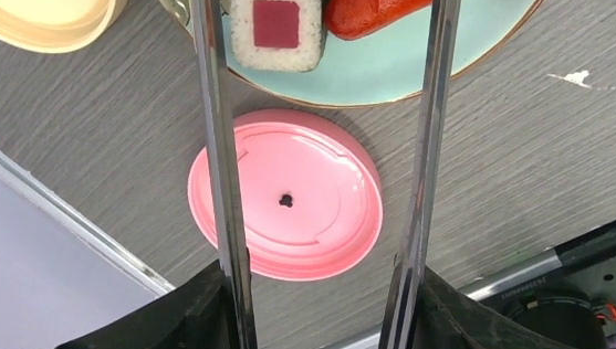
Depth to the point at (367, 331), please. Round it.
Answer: The depth is 0.38 meters.
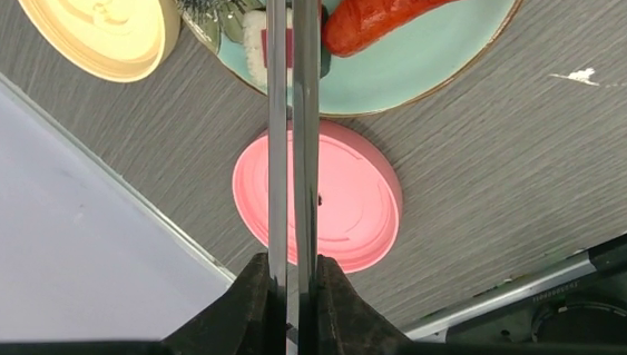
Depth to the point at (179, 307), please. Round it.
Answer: The depth is 0.49 meters.
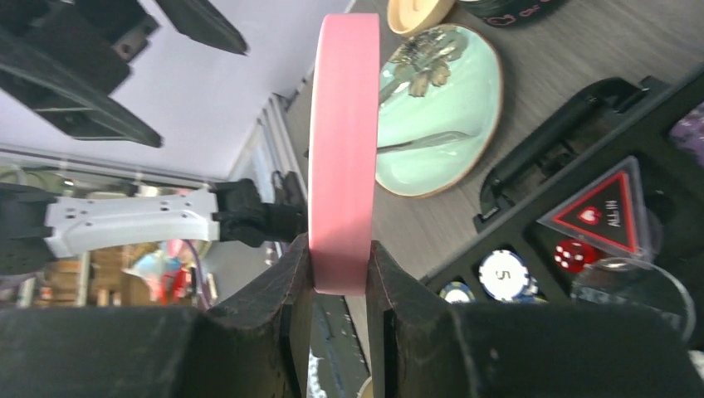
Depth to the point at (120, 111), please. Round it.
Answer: The depth is 0.18 meters.
